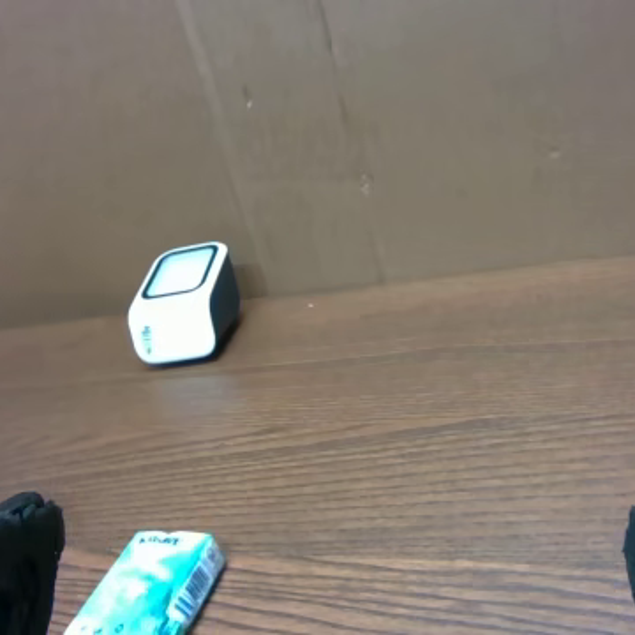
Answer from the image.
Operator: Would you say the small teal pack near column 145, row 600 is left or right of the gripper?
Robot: left
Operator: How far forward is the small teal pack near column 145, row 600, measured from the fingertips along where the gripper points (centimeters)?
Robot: 13.1
